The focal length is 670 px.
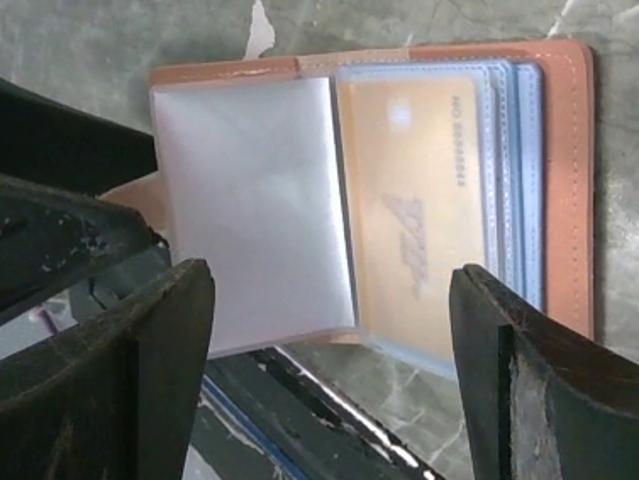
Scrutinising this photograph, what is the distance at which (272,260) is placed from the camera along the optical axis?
230 millimetres

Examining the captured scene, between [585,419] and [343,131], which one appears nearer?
[585,419]

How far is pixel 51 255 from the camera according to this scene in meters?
0.200

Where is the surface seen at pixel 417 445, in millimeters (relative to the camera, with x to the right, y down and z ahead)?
(37, 75, 250)

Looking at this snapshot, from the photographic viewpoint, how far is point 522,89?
164mm

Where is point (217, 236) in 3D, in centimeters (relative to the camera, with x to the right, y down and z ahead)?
(-3.4, -0.1, 22.6)

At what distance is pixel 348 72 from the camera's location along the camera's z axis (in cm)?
20.3

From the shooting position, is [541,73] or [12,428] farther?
[541,73]

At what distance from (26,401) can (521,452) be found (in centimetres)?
6.0

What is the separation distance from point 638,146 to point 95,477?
0.443ft

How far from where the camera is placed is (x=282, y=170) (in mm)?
222

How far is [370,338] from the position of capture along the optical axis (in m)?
0.232

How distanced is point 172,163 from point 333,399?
0.122 m

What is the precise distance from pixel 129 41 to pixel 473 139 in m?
0.216

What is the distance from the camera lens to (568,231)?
168 mm

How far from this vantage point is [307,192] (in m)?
0.225

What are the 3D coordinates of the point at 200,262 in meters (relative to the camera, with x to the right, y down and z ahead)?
(-0.026, 0.005, 0.151)

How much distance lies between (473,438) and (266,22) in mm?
177

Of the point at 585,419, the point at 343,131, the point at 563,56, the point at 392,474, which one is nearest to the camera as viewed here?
the point at 585,419

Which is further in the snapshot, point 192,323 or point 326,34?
point 326,34

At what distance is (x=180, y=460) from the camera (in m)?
0.126

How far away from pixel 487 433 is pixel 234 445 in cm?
26.5

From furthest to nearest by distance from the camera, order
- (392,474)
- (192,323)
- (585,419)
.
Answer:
1. (392,474)
2. (192,323)
3. (585,419)
